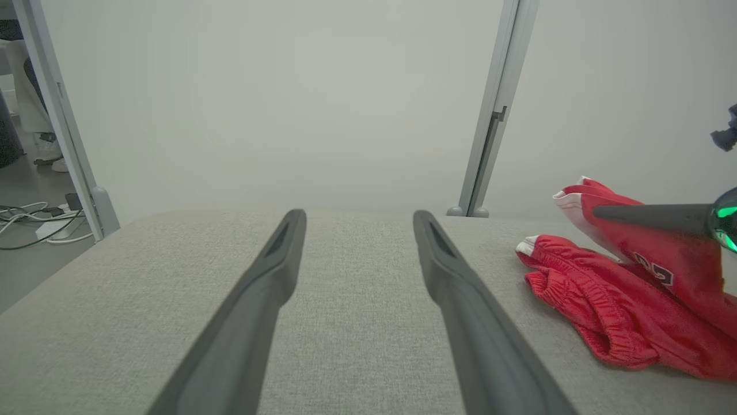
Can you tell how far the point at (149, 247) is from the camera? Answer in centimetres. 34.1
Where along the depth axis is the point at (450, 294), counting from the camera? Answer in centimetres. 7.4
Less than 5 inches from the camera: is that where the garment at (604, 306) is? no
